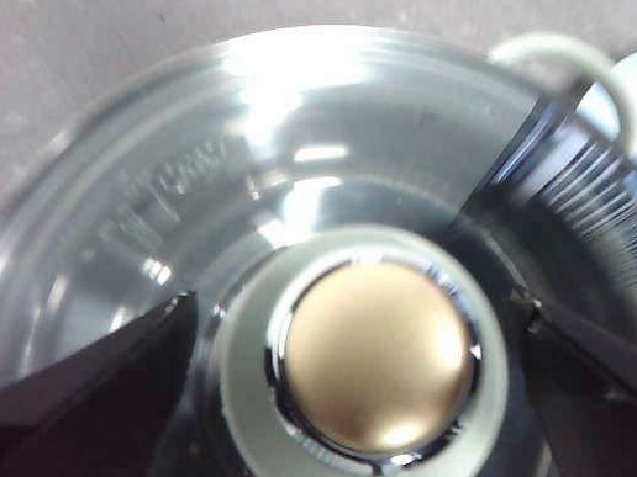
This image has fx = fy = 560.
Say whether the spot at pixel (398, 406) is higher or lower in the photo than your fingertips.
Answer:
Lower.
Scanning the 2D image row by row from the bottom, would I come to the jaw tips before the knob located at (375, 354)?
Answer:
No.
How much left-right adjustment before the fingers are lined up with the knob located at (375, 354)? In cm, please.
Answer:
Right: 0.5 cm.
